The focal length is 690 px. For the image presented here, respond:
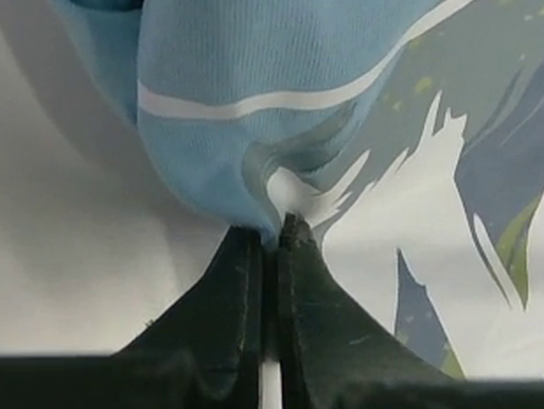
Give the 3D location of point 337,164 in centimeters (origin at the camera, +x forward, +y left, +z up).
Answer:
(13.6, -1.3, 0.8)

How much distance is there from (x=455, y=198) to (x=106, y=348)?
8.8 cm

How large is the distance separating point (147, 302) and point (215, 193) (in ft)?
0.158

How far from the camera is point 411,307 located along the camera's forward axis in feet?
0.581

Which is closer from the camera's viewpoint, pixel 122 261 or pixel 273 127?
pixel 273 127

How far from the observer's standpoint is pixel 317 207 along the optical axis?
0.143m

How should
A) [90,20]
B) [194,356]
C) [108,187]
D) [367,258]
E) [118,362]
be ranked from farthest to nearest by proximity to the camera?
[367,258]
[108,187]
[90,20]
[194,356]
[118,362]

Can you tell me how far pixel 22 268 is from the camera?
0.440 feet

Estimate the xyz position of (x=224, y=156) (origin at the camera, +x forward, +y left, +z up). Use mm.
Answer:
(110, 8, 8)

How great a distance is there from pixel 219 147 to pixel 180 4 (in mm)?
25

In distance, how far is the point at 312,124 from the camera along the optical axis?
0.112 m

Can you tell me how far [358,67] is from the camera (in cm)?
10.6

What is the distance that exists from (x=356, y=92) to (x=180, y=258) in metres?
0.062

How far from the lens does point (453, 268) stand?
0.180 m

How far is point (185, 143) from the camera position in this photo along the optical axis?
0.354ft

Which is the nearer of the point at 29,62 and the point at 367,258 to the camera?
the point at 29,62

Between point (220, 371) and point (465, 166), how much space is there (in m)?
0.105

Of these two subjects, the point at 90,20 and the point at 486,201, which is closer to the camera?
the point at 90,20

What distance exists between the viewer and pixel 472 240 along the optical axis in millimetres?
178

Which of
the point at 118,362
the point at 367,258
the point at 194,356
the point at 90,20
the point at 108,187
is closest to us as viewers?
the point at 118,362

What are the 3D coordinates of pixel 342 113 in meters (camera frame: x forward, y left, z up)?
(0.113, -0.012, 0.015)

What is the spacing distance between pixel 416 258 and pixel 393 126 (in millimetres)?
44

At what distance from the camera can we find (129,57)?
0.107 m
